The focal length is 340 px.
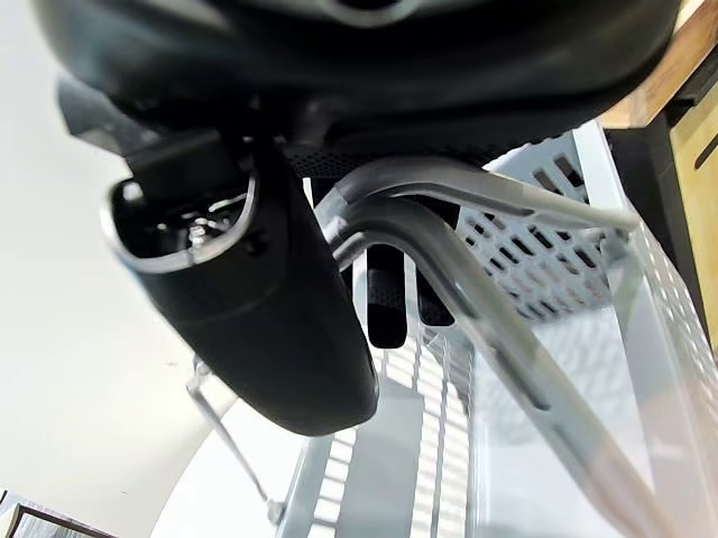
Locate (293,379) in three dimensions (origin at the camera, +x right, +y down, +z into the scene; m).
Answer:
(-0.014, 0.021, 0.071)

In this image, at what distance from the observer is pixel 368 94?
66 millimetres

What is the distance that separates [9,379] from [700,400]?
3.583 ft

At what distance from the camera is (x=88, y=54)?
0.048m

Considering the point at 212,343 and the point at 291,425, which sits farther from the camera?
the point at 291,425

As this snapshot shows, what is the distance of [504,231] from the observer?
30.4 centimetres

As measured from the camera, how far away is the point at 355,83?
0.065 m

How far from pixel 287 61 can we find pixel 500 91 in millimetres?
42

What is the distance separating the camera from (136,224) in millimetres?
56

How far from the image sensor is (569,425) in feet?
0.348

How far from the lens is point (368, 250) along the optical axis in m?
0.128

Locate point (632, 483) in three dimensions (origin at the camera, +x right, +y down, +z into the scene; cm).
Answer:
(9.7, 7.2, 11.8)

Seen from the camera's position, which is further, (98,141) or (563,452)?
(563,452)

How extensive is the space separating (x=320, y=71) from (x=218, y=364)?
0.059 metres

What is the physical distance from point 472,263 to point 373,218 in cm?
3.0

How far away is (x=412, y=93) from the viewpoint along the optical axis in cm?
6.7

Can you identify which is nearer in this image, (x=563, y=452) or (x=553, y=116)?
(x=553, y=116)

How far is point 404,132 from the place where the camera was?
0.074 m

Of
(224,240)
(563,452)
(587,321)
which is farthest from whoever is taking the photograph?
(587,321)

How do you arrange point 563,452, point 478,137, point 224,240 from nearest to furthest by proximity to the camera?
point 224,240 → point 478,137 → point 563,452

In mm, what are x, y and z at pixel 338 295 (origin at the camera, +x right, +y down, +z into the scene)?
(-4, 3, 69)
